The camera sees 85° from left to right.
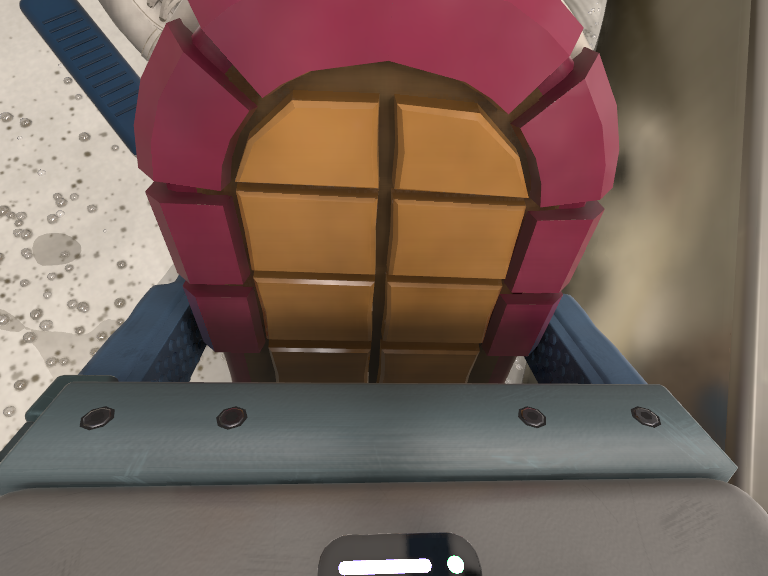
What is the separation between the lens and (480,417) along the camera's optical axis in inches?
2.83

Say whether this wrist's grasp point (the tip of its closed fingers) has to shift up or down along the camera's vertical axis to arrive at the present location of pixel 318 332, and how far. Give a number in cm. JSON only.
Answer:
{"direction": "down", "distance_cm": 1.7}

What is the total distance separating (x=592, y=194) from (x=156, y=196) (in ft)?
0.286

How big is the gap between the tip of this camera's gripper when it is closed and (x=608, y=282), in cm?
15.2

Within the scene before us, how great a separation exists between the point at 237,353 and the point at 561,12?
0.361 ft

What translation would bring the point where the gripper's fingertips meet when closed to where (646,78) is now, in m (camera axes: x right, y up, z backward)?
(0.183, 0.135, -0.119)

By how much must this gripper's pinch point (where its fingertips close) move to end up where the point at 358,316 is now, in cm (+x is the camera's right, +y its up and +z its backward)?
(0.0, -1.3, 5.6)

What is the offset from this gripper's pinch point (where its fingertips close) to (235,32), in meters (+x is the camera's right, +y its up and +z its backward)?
(-0.015, 0.032, 0.101)

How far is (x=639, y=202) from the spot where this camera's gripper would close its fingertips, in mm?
172

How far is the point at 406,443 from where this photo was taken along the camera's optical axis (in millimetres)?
66

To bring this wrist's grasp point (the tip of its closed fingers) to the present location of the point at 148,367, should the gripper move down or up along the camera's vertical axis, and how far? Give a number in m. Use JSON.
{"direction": "down", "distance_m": 0.024}

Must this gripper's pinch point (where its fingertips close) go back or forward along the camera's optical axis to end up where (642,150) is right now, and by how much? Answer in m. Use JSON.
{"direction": "forward", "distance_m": 0.090}

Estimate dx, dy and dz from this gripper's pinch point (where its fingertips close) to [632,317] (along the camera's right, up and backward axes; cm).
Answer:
(12.8, -2.0, -4.2)

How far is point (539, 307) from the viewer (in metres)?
0.108

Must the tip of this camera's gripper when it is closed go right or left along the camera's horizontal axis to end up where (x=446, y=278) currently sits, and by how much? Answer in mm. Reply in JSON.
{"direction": "right", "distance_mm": 22}

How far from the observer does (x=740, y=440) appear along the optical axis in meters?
0.133

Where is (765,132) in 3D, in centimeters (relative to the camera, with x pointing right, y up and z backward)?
(15.6, 6.4, -17.2)

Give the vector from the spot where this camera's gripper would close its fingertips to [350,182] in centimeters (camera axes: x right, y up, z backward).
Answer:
(0.0, 1.5, 8.3)

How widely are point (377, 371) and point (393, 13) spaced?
9.7cm

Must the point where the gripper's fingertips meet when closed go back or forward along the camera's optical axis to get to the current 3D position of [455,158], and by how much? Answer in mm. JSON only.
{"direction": "back", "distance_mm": 86}
